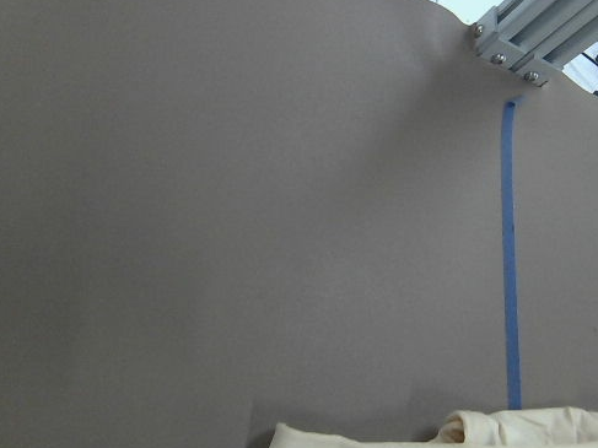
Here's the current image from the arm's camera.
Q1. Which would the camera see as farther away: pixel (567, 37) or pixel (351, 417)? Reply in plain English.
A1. Pixel (567, 37).

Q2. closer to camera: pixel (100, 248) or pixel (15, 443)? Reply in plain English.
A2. The nearer one is pixel (15, 443).

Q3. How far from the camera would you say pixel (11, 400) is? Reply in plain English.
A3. Maybe 8.8 in.

